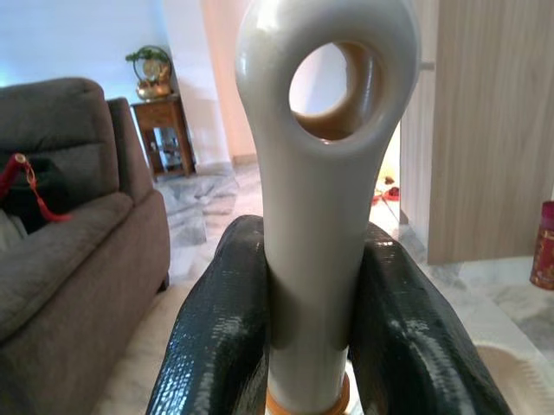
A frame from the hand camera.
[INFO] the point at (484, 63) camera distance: 43.4in
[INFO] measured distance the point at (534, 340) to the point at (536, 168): 23.2in
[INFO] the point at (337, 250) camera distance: 2.6in
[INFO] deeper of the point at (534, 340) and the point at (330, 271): the point at (534, 340)
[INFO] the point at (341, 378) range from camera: 3.5in
